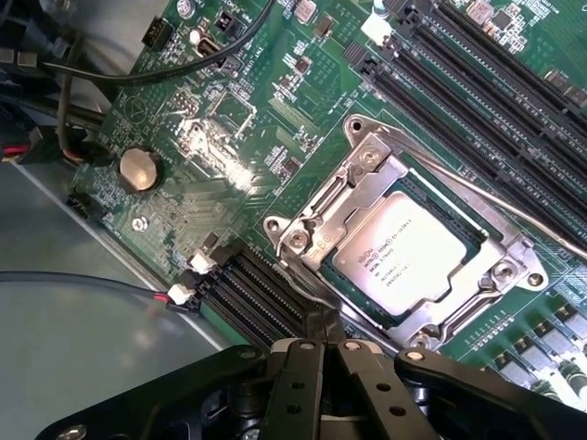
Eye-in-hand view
Q: Where along the depth axis is point (299, 41), counting from the camera? [m] Return JSON.
A: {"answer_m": 0.148}
Q: Which is the closer of the two, point (237, 263) or point (509, 416)? Return JSON.
A: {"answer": "point (509, 416)"}
Q: Tell me if point (315, 74) is nearer to the camera than 0.086 meters. Return JSON.
A: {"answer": false}
Q: Could you figure out which of the socket near (302, 240) and point (341, 336) is farther away? Return JSON.
A: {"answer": "socket near (302, 240)"}
Q: Say whether point (210, 132) is located less than 0.07 meters from the camera that shot this. Return JSON.
A: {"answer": false}
Q: depth from camera for point (288, 232)
[m] Return JSON.
A: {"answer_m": 0.162}
Q: how far point (210, 132) from the socket near (302, 240)
[m] Return JSON.
A: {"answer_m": 0.064}
Q: Not the pixel distance, the real one: how far is point (288, 232) from point (341, 336)? [m] Return JSON.
A: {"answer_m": 0.052}
